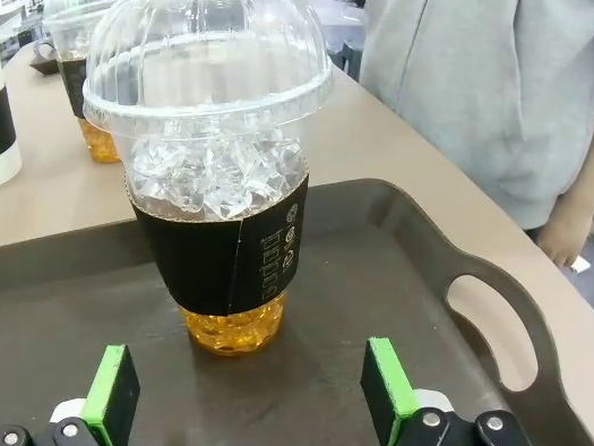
The distance between the camera and the iced coffee at <214, 169> comes out to 13.1 cm.
Of point <20, 281> and point <399, 173>, the more remote from the camera is point <399, 173>.
Looking through the camera, point <41, 307> is about 22.9 cm away.
The camera sees point <559, 65> at a depth of 34.3 cm.
Along the camera's viewing axis, point <532, 137> is 39.2 cm out.
The distance between the lens and point <18, 93> is 52.9 cm.
Point <259, 32> has a depth from the camera of 11.3 cm.
